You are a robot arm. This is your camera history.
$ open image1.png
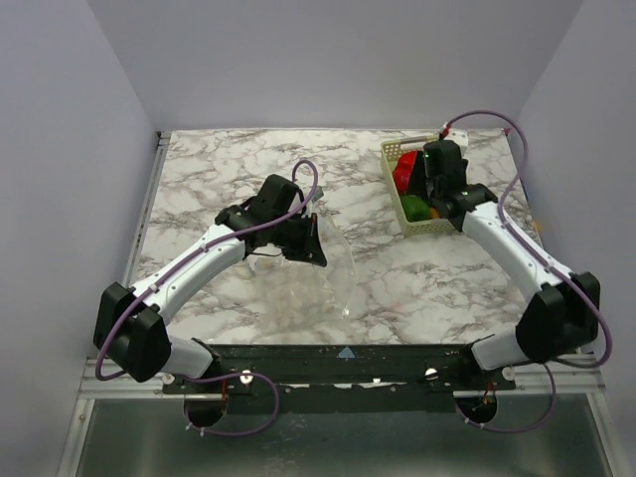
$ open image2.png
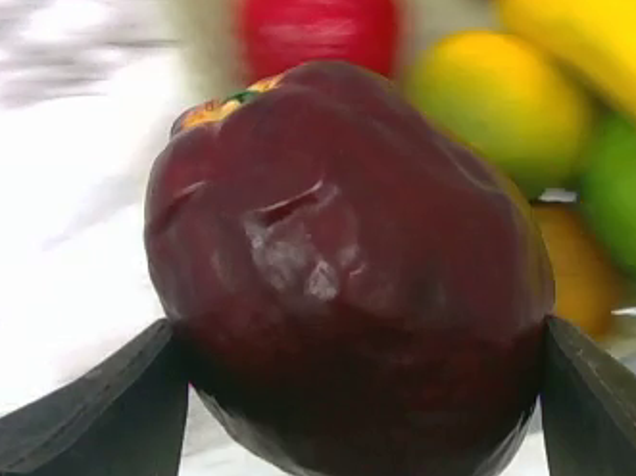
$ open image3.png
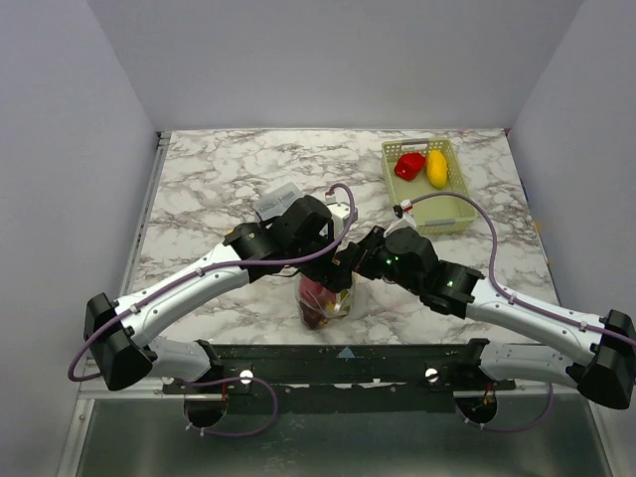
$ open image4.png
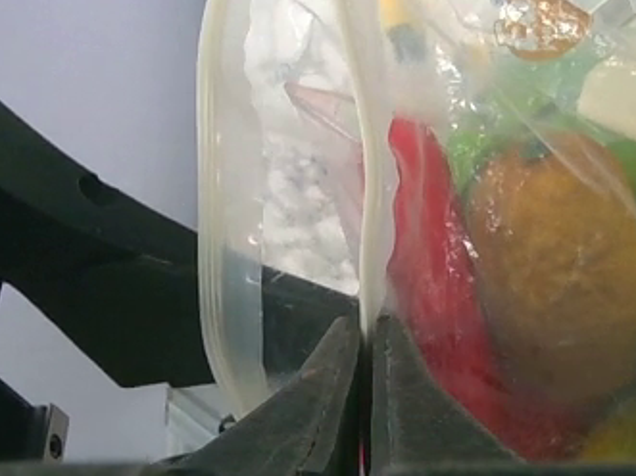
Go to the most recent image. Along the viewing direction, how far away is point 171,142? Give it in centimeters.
Roughly 72.7 cm.

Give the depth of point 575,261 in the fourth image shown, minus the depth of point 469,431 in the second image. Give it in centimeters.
2.9 cm.

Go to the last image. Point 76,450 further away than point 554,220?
Yep.

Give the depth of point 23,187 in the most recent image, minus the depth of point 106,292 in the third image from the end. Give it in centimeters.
-20.5 cm.

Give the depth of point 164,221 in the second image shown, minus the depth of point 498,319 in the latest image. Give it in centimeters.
-3.0 cm.

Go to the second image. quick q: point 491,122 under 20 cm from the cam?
Nope.

